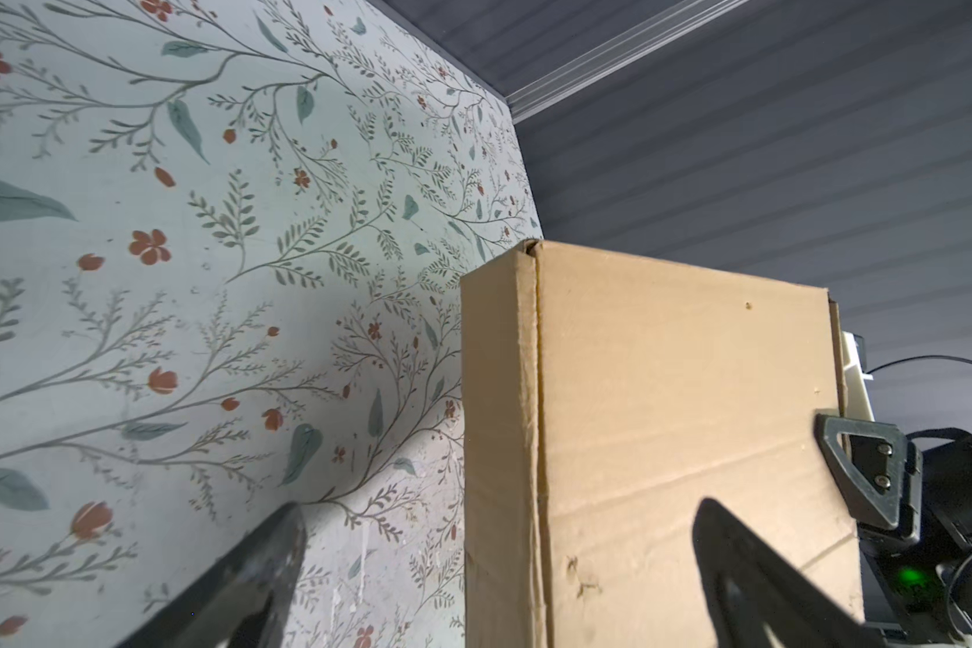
Question: teleop check: sideways distance from claw to the box at 664,403?
(A) right: 7.3 cm (B) left: 7.3 cm
Answer: A

